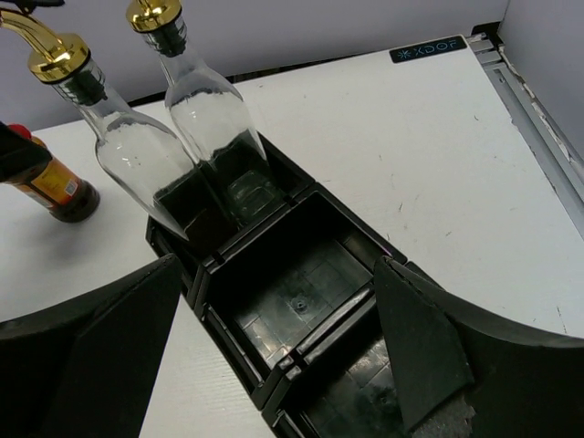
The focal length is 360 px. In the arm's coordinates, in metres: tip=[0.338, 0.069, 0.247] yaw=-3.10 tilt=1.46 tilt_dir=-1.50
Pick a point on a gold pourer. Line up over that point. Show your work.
Gold pourer: at (59, 54)
Spot straight below the gripper: (327, 351)
Offset right in the image ~ -0.122 m
Offset up in the image ~ 0.124 m
Image right, in the arm's axes = (cos(yaw), sin(yaw)) = (cos(-3.10), sin(-3.10)) = (-0.999, -0.042)
Image up, in the arm's axes = (-sin(yaw), cos(yaw)) = (0.042, -0.999)
Move = offset right * image right + offset up * image up = -0.122 * (-0.999, -0.042) + 0.124 * (0.042, -0.999) = (0.127, -0.119) m
Target = tip + move = (0.338, 0.069) + (0.127, -0.119) = (0.465, -0.050) m
Distance to move = sqrt(0.127**2 + (-0.119)**2) = 0.174 m
Lined up before moving (within 0.02 m)? 0.174 >= 0.02, so no
